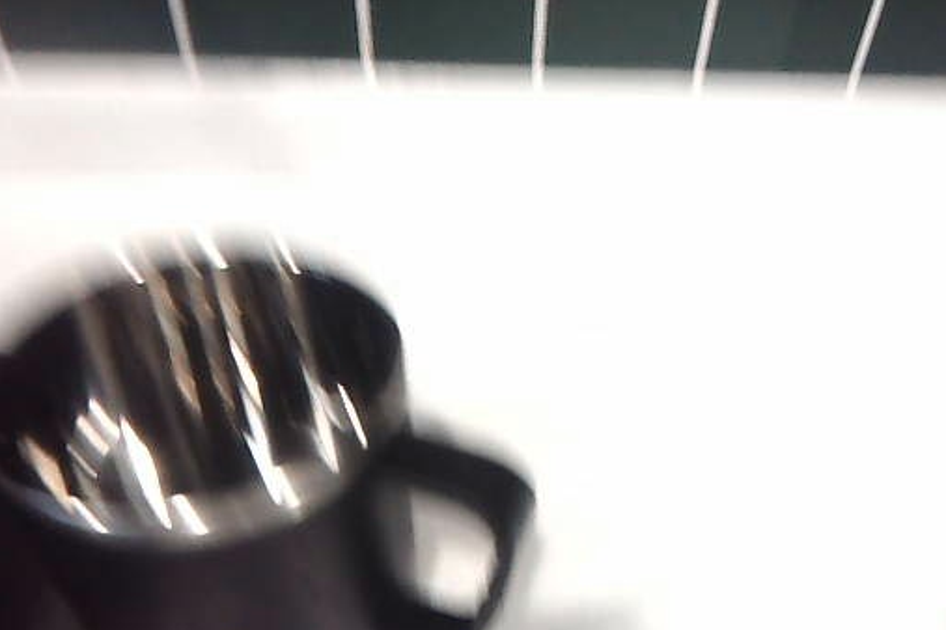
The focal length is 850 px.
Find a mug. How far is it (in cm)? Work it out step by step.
Location: (219, 552)
Edge pixels: (71, 602), (404, 388)
Apparent size = √((404 - 71)² + (602 - 388)²) = 396 px
Actual size ≈ 7.8 cm
Depth = focal length × actual size / apparent size = 850 × 7.8 / 396 = 16.7 cm
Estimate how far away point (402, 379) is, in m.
0.180
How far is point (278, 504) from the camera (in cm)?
15.7
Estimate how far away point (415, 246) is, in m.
0.382
